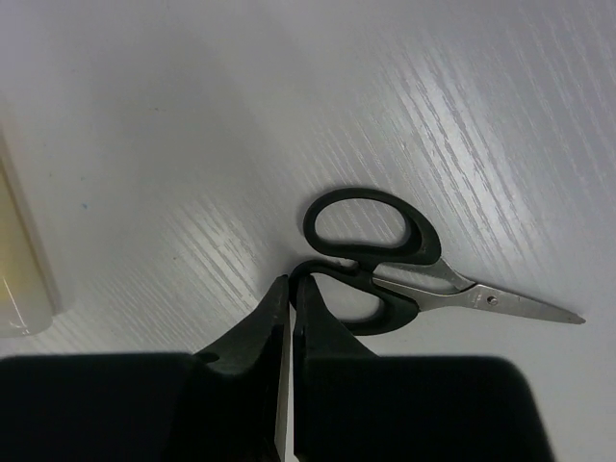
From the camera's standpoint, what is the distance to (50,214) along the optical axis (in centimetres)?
14.4

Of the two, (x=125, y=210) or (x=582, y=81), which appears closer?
(x=582, y=81)

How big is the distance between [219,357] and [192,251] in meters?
0.080

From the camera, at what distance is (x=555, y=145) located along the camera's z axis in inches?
4.97

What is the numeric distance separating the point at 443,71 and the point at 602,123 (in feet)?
0.182

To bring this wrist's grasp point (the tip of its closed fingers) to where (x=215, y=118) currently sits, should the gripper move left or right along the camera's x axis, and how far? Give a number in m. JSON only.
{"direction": "left", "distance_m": 0.027}

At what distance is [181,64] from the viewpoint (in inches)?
4.88

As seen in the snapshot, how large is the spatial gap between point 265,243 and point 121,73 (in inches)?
2.97

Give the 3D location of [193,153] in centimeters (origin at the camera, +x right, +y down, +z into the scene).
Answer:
(-4.1, -2.8, 13.4)

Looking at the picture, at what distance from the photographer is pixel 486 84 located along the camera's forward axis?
121 millimetres

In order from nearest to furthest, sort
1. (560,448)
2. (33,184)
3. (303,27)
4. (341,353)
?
(341,353)
(303,27)
(33,184)
(560,448)

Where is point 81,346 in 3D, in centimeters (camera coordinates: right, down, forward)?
(-10.0, 4.9, 16.5)

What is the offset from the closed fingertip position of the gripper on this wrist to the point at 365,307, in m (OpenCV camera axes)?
(0.027, 0.010, 0.001)

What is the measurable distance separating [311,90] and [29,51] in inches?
3.73

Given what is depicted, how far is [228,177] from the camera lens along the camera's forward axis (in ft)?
0.445

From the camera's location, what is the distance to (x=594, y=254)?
138mm

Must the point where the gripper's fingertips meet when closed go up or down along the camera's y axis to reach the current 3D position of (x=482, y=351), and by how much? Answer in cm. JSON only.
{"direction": "down", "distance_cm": 2.9}

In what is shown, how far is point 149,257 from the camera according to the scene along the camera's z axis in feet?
0.487

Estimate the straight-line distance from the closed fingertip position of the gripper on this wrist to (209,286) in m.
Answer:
0.035

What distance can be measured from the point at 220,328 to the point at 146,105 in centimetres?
9.0

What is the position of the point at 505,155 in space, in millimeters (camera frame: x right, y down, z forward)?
(66, -27, 128)

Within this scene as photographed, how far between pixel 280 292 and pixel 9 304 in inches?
4.57

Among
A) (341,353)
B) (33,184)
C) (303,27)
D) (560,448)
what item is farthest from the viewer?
(560,448)

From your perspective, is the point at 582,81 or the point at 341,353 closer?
the point at 341,353

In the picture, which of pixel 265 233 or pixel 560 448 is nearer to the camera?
pixel 265 233

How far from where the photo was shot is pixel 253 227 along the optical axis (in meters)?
0.142

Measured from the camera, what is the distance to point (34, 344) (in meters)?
0.166
